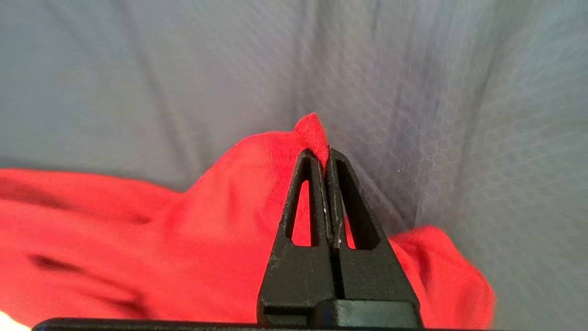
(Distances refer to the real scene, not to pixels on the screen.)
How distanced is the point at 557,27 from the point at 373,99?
0.108m

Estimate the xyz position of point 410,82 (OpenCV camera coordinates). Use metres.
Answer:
(0.073, -0.053, 0.186)

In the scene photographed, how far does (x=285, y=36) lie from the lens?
0.682 ft

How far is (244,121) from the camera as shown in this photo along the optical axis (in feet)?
0.716

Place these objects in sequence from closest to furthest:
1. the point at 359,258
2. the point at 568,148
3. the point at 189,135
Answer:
1. the point at 359,258
2. the point at 568,148
3. the point at 189,135

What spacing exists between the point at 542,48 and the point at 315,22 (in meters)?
0.137

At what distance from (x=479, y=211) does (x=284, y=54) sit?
16.2 centimetres

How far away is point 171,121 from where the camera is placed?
0.759 ft

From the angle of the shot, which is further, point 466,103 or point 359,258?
point 466,103

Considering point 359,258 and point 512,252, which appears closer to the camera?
point 359,258

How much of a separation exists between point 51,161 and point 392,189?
0.290m

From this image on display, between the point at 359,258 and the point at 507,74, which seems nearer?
the point at 359,258

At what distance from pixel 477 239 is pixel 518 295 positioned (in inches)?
1.47

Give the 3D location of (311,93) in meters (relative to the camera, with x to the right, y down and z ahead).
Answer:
(0.011, -0.051, 0.203)

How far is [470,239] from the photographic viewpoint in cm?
17.8

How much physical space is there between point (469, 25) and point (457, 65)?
0.025 metres

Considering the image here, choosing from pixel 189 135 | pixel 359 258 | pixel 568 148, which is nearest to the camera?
pixel 359 258

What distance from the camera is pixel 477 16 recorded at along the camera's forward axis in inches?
7.00

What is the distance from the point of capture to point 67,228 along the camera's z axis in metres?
0.217

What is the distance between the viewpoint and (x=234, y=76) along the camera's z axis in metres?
0.217

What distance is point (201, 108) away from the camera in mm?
224

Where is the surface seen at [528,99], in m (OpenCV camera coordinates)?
(0.135, -0.040, 0.169)

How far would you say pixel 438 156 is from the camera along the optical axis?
0.599 ft
